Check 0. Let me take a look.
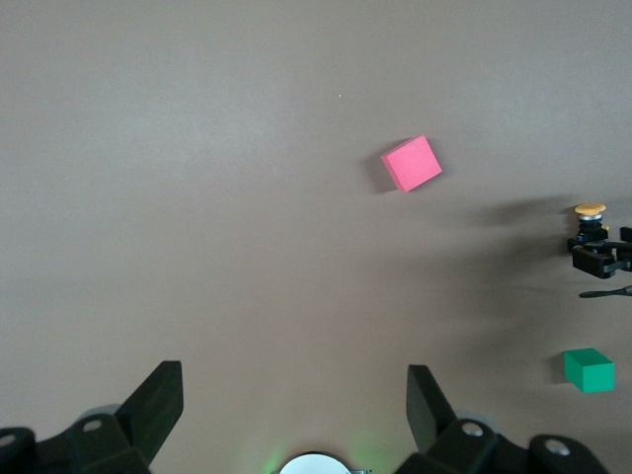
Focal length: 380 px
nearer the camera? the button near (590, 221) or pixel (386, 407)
It's the button near (590, 221).

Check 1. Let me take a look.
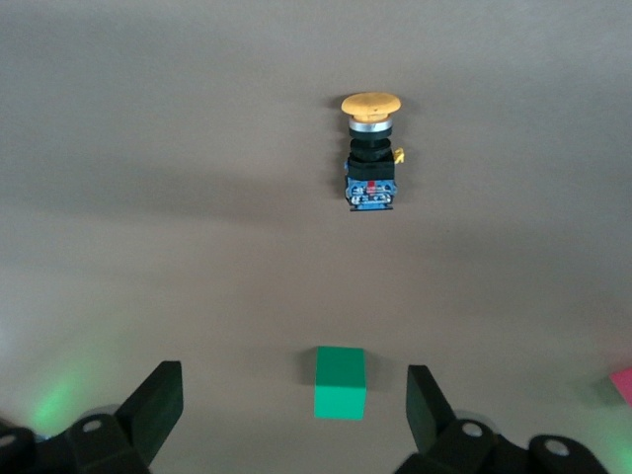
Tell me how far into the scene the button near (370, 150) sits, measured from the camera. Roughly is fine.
Its depth is about 26 centimeters.

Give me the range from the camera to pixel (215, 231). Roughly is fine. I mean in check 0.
Pixel (215, 231) sits about 63 centimeters away.

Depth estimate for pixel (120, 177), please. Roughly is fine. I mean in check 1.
It's roughly 31 centimeters from the lens.

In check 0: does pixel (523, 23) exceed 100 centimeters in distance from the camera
No

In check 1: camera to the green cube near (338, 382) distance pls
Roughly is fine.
Around 36 centimeters.

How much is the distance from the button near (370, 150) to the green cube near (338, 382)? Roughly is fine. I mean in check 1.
I get 22 centimeters.

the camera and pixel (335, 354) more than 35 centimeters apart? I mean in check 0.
Yes

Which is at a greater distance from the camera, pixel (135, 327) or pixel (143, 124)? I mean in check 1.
Pixel (135, 327) is the farther one.

